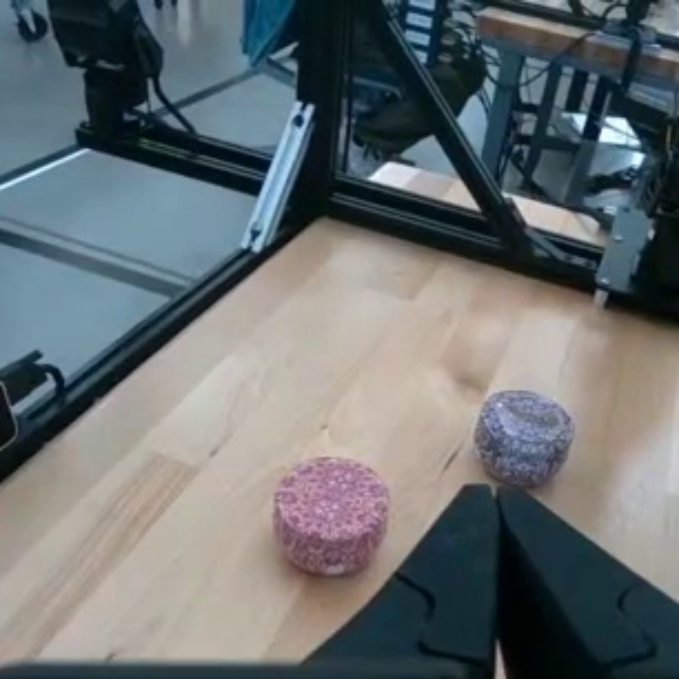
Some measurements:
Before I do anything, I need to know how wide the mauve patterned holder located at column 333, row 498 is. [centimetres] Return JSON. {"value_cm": 5.9}
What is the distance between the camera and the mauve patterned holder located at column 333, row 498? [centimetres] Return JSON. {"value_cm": 38.8}
